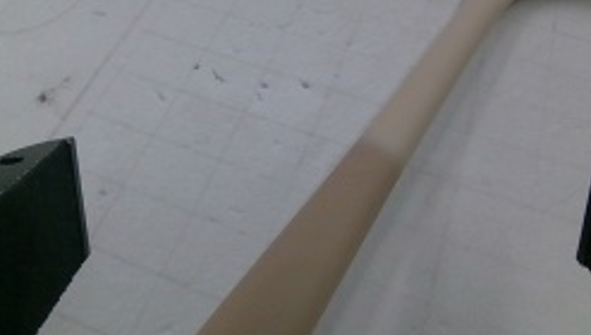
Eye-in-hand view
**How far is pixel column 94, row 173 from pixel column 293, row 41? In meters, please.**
0.085 m

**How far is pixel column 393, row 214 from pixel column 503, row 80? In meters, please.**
0.071 m

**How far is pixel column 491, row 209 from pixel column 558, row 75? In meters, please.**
0.066 m

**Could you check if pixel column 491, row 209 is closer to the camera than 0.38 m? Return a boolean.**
true

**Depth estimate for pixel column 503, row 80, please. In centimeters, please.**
18.8 cm

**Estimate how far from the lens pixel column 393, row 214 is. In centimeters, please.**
15.9 cm

